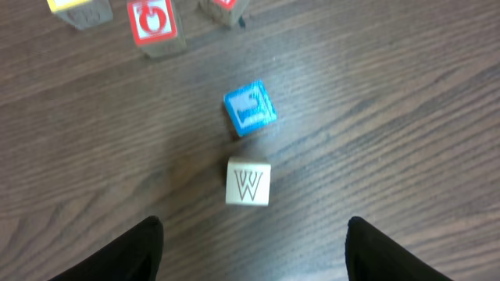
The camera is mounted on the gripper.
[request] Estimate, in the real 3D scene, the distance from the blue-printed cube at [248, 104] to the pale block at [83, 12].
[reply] 134 mm.
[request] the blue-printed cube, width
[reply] 29 mm.
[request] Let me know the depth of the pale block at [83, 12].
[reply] 178 mm.
